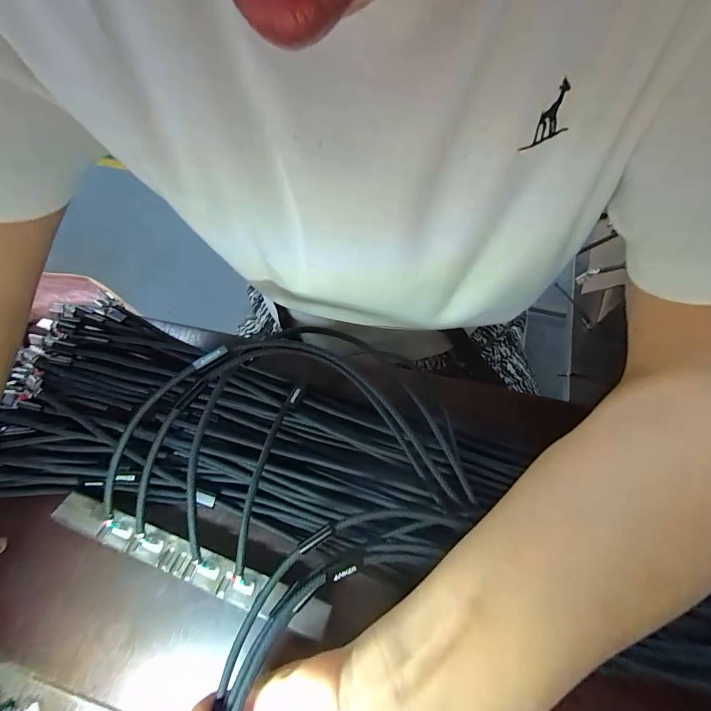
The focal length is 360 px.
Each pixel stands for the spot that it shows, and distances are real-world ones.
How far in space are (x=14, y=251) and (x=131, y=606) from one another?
8.47 inches

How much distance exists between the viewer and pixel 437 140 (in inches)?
6.03

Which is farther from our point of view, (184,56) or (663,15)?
(184,56)

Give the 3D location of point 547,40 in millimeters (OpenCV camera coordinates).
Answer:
(68, -111, 126)

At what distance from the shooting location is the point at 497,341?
47.5cm

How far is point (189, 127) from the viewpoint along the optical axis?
16.7 centimetres

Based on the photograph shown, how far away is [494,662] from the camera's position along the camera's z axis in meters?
0.131

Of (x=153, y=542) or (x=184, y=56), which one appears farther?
(x=153, y=542)

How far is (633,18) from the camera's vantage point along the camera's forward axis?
0.126 metres

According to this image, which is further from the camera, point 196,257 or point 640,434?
point 196,257

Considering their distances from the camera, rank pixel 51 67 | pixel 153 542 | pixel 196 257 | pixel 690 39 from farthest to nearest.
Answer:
pixel 196 257 → pixel 153 542 → pixel 51 67 → pixel 690 39

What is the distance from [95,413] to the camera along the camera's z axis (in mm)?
247

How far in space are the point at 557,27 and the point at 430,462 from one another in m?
0.192

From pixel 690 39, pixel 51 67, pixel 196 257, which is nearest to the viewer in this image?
pixel 690 39

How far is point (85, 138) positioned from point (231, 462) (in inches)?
8.07

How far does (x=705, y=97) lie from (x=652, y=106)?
15 millimetres

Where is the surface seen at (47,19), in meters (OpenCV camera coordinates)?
(-0.120, -0.131, 0.139)

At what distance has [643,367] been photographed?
0.180 metres

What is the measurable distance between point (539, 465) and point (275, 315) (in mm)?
339

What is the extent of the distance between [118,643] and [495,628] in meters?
0.206

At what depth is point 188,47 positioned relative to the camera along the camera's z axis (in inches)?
5.87

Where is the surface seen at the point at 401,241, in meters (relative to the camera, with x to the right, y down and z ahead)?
(0.025, -0.062, 0.192)

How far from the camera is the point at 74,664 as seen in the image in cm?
19.8
